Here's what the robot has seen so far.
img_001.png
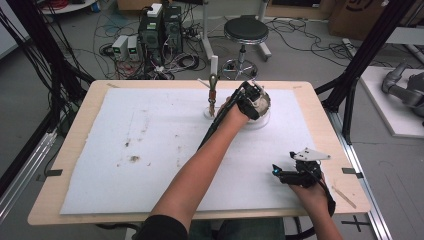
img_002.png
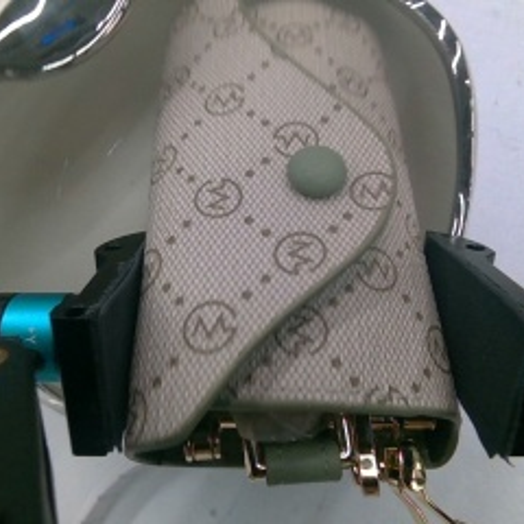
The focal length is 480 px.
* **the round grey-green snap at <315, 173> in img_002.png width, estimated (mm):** 11
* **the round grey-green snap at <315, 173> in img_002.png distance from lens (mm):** 91
